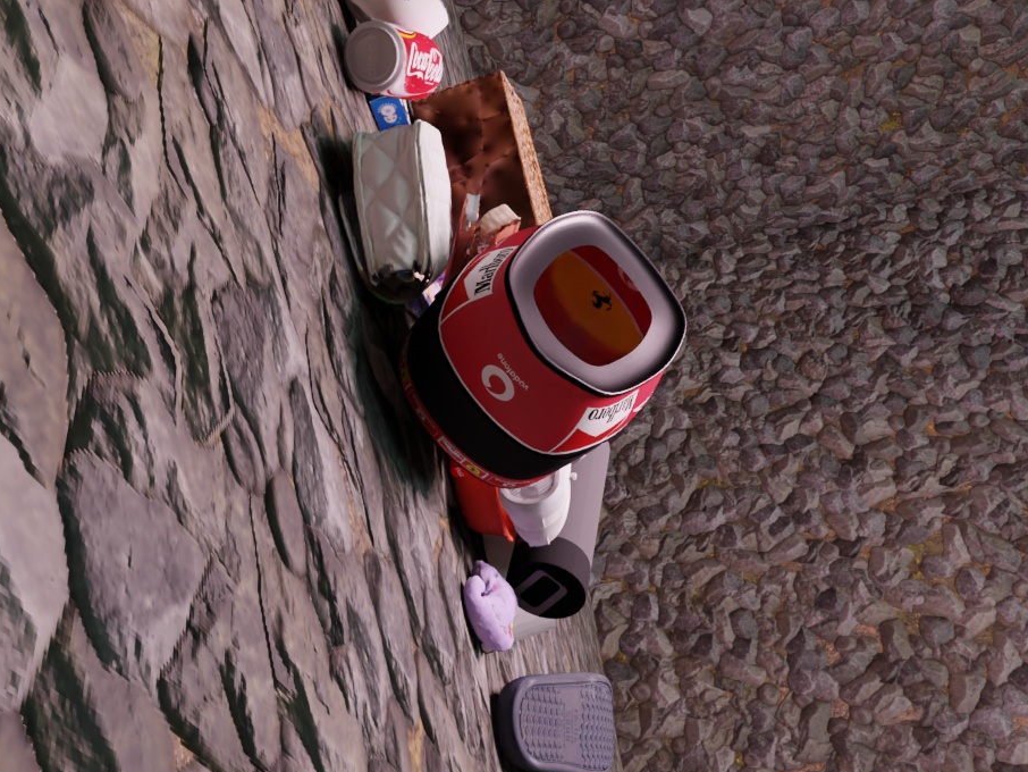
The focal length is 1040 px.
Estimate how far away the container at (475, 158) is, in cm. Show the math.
Edges: (457, 82), (525, 227)
Physical size across the view ≈ 17.1 cm
Apparent size = sqrt((525 - 457)^2 + (227 - 82)^2) = 160 px
Depth = focal length * physical size / apparent size = 1040 * 17.1 / 160 = 111.2 cm
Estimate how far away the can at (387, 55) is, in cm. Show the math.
Edges: (343, 58), (442, 58)
Physical size across the view ≈ 9.4 cm
Apparent size = 442 - 343 = 99 px
Depth = focal length * physical size / apparent size = 1040 * 9.4 / 99 = 98.7 cm
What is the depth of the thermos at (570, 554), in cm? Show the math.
Edges: (591, 451), (565, 618)
Physical size across the view ≈ 18.2 cm
Apparent size = sqrt((591 - 565)^2 + (618 - 451)^2) = 169 px
Depth = focal length * physical size / apparent size = 1040 * 18.2 / 169 = 112.0 cm
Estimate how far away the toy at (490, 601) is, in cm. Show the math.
Edges: (482, 560), (499, 652)
Physical size across the view ≈ 8.8 cm
Apparent size = sqrt((499 - 482)^2 + (652 - 560)^2) = 94 px
Depth = focal length * physical size / apparent size = 1040 * 8.8 / 94 = 97.4 cm
